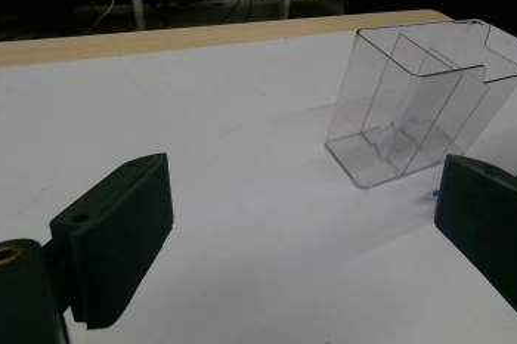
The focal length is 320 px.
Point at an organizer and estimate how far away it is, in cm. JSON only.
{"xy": [427, 87], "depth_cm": 18.7}
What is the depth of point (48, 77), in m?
0.30
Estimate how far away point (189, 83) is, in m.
0.32
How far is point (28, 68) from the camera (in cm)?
30.5
